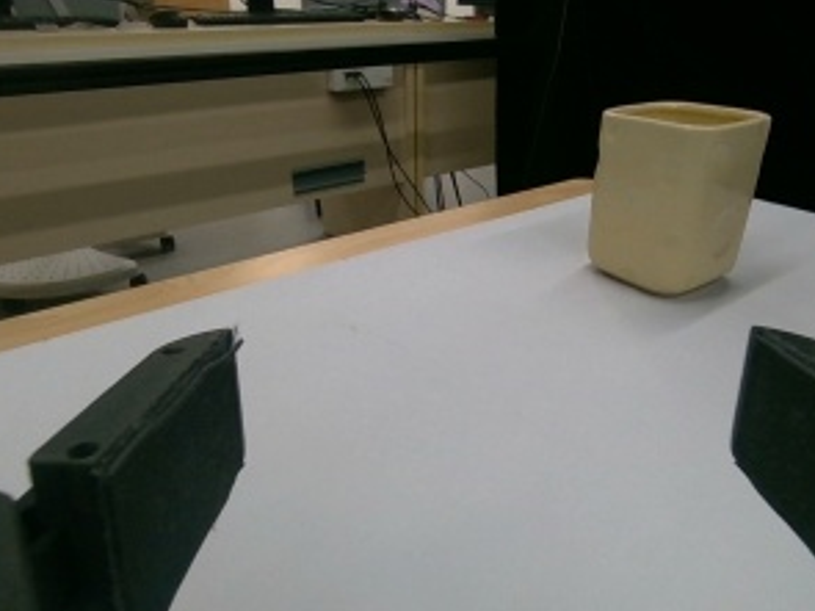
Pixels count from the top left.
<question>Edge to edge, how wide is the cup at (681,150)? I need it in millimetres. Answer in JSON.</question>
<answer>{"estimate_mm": 93}</answer>
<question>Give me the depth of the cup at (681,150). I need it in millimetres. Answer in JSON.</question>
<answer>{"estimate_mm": 344}</answer>
